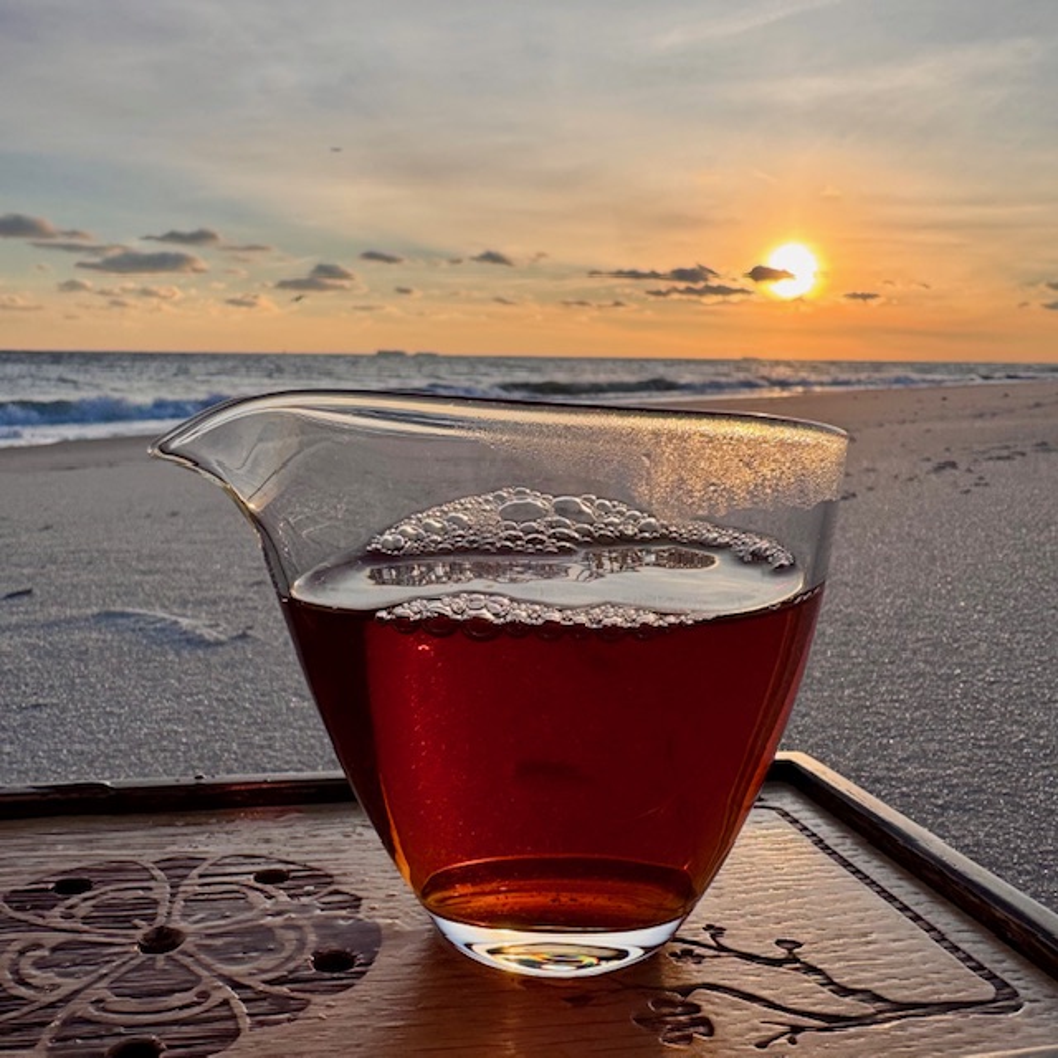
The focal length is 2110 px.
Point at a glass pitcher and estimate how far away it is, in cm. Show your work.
Pixel: (539, 640)
Endpoints: (316, 392), (728, 848)
Size in pixels = sqrt((728 - 316)^2 + (848 - 392)^2) = 615 px
Physical size: about 9.6 cm
Distance = focal length * physical size / size in pixels = 2110 * 9.6 / 615 = 32.9 cm
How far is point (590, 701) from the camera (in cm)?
31.8
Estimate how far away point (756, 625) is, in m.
0.328
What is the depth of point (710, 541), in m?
0.335
